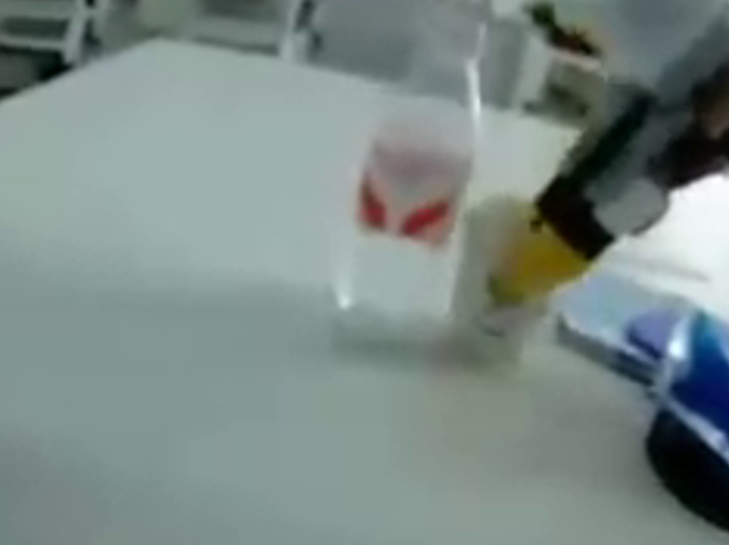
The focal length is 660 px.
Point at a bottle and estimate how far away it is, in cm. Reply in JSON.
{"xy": [397, 266], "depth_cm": 34.3}
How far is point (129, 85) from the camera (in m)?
0.703
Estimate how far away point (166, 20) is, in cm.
368.2
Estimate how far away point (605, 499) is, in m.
0.294
